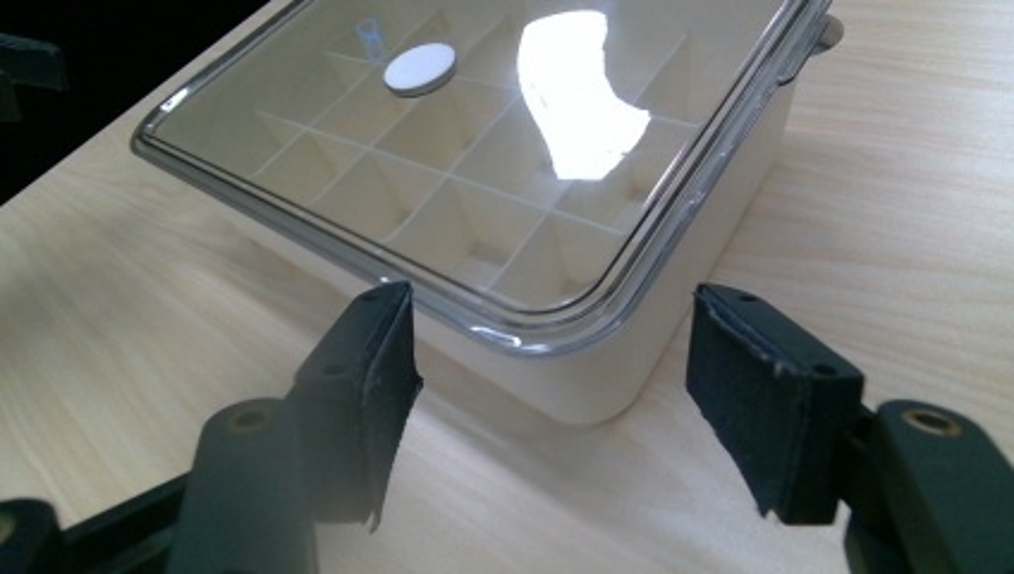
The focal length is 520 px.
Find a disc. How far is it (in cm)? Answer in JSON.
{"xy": [419, 68], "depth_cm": 23.7}
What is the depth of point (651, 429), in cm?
19.6
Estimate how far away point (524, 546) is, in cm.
18.4
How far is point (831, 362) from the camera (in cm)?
7.0
